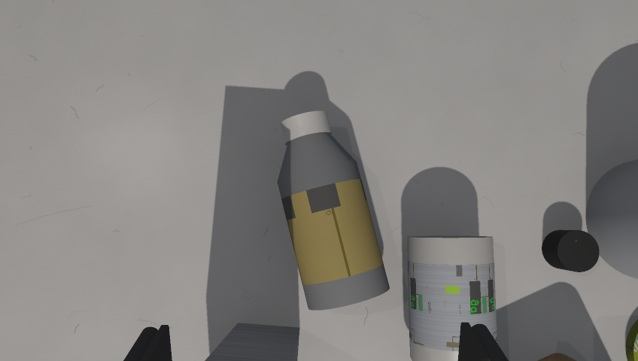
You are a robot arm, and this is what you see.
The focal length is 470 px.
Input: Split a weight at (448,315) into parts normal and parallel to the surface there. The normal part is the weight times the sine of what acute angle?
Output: 71 deg
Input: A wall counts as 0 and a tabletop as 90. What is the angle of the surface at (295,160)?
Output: 48 deg
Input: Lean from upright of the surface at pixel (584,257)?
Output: 90 deg
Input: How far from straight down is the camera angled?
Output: 5 deg
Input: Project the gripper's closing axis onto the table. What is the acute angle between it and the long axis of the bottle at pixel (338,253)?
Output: 76 deg
